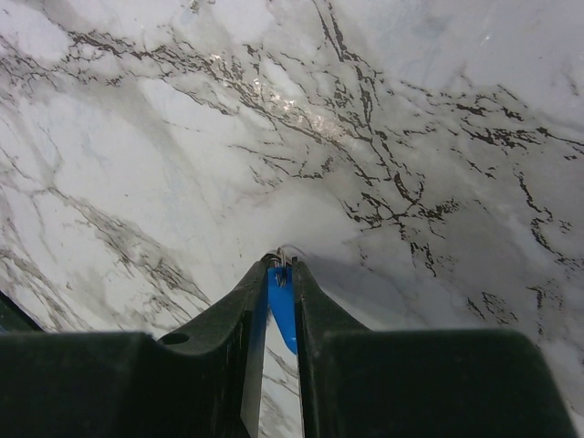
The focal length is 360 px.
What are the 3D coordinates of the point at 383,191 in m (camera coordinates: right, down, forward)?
(0.031, -0.010, 0.123)

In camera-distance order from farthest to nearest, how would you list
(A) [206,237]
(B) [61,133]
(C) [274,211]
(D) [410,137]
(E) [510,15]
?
(B) [61,133], (A) [206,237], (C) [274,211], (D) [410,137], (E) [510,15]

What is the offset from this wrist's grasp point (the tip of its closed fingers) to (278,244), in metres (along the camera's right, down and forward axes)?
(-0.001, -0.010, 0.007)

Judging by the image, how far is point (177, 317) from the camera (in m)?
0.220

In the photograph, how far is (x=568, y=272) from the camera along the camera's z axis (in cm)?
10.6

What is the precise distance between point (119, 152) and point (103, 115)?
19 millimetres

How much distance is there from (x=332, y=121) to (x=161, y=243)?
12.2 centimetres

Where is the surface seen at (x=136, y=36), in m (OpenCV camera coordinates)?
(-0.065, -0.077, 0.147)

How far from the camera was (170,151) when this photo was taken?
0.165 m

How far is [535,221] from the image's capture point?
0.104m

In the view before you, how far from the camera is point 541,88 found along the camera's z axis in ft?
0.299

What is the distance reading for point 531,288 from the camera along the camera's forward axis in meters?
0.113

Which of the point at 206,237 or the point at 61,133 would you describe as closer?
the point at 206,237

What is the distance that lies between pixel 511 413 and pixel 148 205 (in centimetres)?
18.7

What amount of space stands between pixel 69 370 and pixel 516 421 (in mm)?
39

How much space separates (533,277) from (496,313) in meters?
0.018

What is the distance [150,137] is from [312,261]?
0.313 feet

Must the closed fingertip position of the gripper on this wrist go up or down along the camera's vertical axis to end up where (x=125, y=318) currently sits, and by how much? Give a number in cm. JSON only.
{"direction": "down", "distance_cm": 5.0}

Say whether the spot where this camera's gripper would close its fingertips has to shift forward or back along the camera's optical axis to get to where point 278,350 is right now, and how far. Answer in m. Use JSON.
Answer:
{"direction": "forward", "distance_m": 0.037}

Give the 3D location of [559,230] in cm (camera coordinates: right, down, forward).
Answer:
(7.7, 0.3, 10.2)

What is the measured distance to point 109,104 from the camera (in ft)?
0.562

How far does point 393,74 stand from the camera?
4.20 inches

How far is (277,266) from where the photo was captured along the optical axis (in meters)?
0.157

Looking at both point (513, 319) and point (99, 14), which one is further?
point (99, 14)

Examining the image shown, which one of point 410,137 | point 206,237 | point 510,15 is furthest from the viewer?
point 206,237

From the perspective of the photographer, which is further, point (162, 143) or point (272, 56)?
point (162, 143)

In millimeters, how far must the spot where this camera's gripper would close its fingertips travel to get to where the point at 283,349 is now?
59
